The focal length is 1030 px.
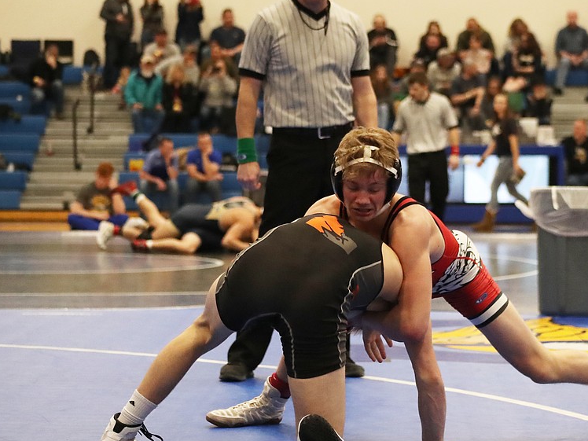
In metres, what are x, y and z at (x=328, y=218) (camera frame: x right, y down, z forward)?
(0.10, 0.00, 2.96)

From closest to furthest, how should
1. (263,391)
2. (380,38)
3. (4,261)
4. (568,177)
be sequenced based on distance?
1. (263,391)
2. (4,261)
3. (568,177)
4. (380,38)

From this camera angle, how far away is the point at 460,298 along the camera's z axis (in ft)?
10.6

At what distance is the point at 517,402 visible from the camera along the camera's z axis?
383 cm

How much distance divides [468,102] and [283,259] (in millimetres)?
13615

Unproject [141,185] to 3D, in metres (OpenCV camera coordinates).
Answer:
(-2.12, -0.48, 14.56)

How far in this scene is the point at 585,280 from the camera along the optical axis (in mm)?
6045

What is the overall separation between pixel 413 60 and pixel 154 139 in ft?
14.2

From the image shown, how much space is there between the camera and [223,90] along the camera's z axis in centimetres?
1635

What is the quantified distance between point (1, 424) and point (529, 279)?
522cm

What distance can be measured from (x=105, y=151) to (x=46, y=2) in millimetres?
4020

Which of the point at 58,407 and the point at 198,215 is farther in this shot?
the point at 198,215

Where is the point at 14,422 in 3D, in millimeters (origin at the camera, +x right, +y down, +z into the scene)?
(-933, 676, 3510)

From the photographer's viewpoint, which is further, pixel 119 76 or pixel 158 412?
pixel 119 76

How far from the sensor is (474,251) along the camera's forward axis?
3308 millimetres

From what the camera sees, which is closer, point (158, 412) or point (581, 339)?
point (158, 412)

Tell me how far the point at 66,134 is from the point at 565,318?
12990 millimetres

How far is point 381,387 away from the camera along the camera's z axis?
13.6 ft

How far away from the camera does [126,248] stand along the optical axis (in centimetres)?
1106

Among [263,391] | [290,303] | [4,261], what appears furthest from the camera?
[4,261]

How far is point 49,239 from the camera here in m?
12.4

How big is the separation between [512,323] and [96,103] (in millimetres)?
15574

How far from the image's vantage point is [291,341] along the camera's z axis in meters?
2.79
